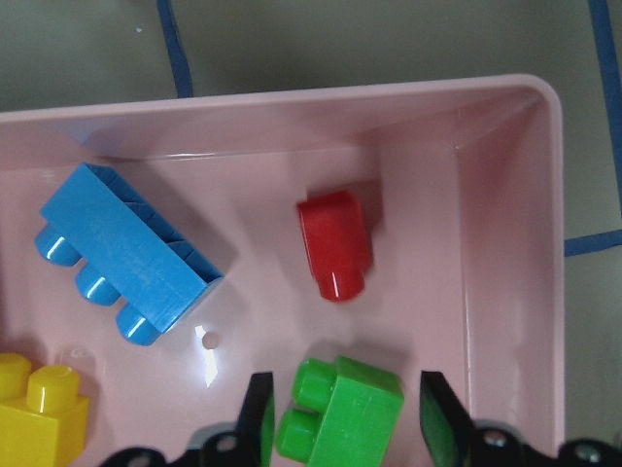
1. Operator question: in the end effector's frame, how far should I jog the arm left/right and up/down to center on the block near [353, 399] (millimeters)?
Go 9 millimeters right and 38 millimeters down.
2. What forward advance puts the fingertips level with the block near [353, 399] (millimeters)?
78 millimeters from the fingertips.
